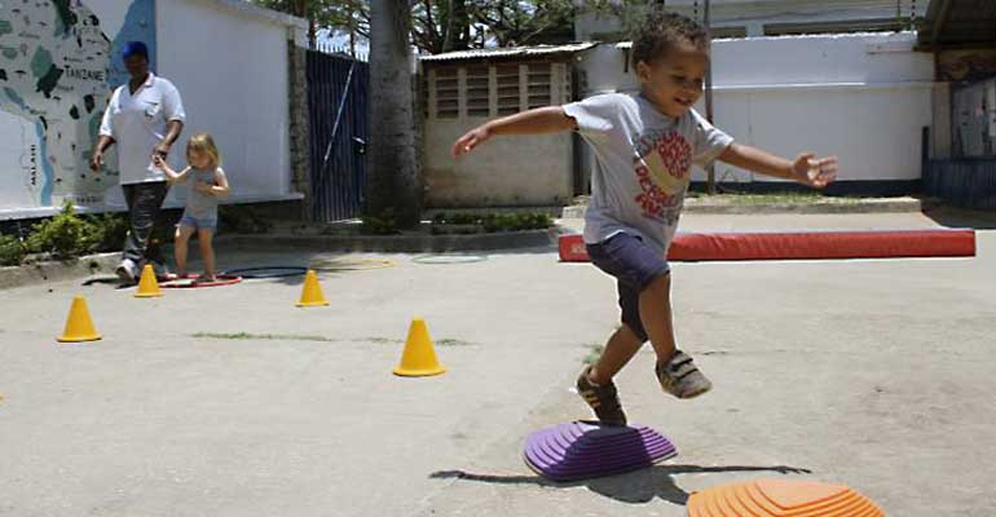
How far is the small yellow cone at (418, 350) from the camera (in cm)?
535.9
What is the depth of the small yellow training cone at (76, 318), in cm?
644.1
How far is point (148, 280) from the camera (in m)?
8.523
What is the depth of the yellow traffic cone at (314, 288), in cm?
791.4
